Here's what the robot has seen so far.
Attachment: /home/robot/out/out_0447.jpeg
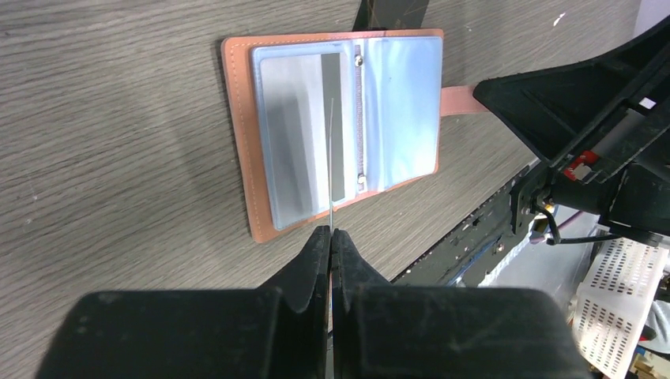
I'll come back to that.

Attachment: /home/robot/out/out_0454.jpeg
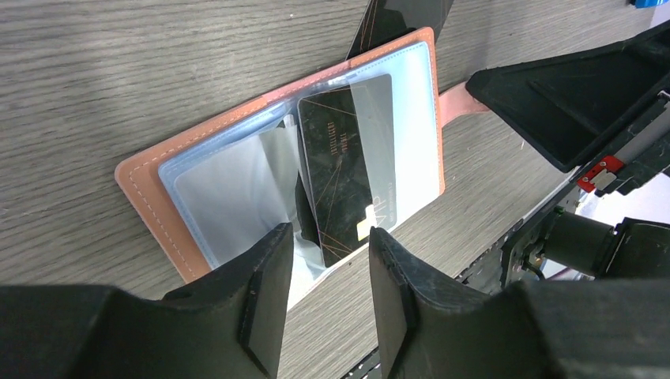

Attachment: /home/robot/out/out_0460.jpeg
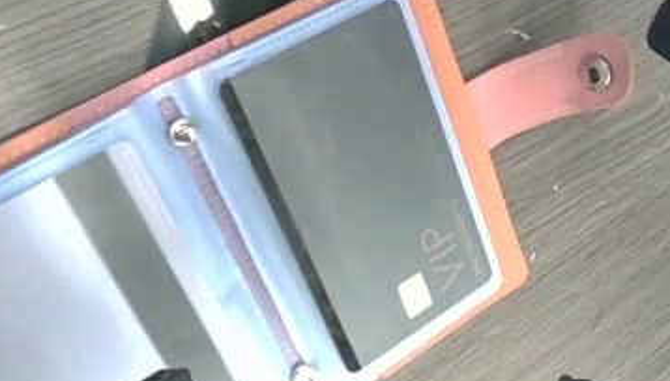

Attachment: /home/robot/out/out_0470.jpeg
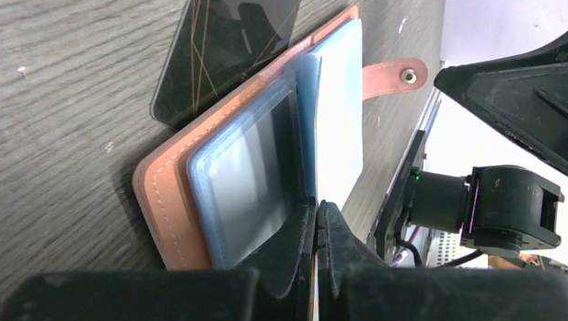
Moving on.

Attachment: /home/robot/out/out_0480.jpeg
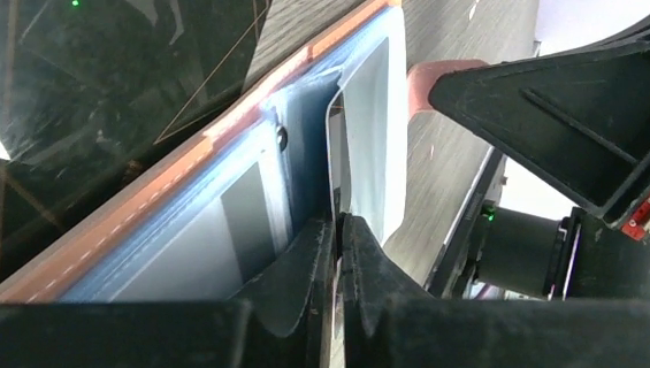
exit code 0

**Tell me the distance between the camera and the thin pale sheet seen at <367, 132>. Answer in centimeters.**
16.0 centimeters

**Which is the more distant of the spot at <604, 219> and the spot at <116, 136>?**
the spot at <604, 219>

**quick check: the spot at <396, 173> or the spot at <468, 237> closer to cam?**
the spot at <396, 173>

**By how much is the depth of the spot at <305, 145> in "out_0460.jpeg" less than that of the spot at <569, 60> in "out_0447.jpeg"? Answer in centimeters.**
19.0 centimeters

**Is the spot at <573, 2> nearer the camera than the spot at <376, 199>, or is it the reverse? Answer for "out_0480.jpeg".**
the spot at <376, 199>

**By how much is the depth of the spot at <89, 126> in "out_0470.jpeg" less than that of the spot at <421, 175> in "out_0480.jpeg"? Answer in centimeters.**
16.7 centimeters

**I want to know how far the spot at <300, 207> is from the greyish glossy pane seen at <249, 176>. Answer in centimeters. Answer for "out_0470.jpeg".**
2.0 centimeters

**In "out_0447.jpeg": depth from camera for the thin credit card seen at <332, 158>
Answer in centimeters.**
20.0 centimeters

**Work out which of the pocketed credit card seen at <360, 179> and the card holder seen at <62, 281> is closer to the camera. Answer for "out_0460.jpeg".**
the card holder

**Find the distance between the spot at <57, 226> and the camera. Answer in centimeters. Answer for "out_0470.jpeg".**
8.4 centimeters

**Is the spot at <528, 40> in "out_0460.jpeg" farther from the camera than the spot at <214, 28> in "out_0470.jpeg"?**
yes

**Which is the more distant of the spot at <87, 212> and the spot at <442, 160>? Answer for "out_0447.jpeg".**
the spot at <442, 160>

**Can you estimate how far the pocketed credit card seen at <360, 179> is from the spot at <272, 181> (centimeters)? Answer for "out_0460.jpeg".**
2.6 centimeters

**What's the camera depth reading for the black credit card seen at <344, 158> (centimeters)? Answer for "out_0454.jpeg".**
15.8 centimeters

